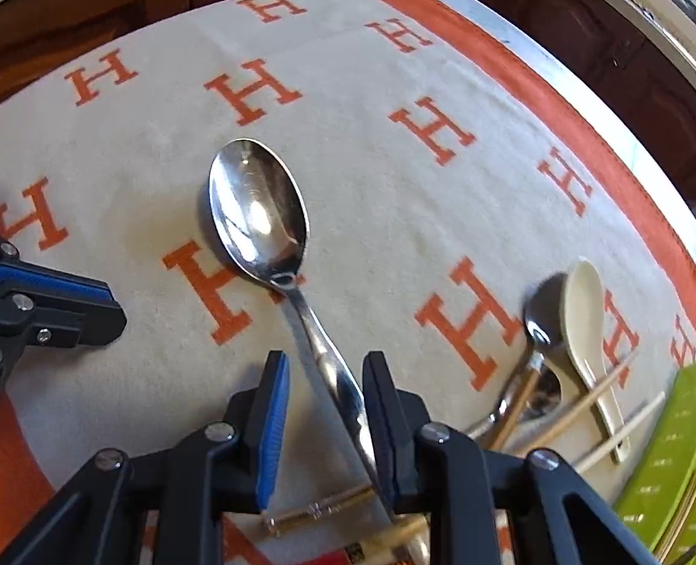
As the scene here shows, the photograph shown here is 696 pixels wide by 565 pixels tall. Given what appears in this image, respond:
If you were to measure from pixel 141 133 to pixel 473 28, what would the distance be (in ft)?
1.081

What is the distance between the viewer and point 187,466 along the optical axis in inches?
2.58

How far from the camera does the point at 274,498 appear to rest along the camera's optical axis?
121mm

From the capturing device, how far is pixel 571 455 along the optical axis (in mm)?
154

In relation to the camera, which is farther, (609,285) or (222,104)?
(609,285)

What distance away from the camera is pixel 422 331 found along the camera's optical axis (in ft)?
0.527

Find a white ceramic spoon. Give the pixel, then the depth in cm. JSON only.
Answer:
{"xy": [587, 309], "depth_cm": 16.9}

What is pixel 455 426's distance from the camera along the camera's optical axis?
147 millimetres

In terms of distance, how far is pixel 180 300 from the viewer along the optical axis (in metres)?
0.140

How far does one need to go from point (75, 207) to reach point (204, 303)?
3.38 inches

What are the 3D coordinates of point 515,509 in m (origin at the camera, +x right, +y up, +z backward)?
(0.039, -0.053, -0.068)

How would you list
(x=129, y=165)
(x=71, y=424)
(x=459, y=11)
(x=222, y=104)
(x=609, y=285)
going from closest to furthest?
1. (x=71, y=424)
2. (x=129, y=165)
3. (x=222, y=104)
4. (x=609, y=285)
5. (x=459, y=11)

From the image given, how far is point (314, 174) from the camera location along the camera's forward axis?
0.178m

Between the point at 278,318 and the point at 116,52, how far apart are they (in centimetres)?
22.3

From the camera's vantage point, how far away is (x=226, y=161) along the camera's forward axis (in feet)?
0.510

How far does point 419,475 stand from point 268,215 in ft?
0.399

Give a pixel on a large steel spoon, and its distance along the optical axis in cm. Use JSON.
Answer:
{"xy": [257, 213], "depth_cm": 15.6}

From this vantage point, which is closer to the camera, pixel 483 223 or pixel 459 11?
pixel 483 223

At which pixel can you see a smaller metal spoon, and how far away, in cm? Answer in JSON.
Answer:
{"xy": [545, 309], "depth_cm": 17.8}

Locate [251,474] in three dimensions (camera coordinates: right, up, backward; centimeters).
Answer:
(-2.0, -4.2, -7.1)
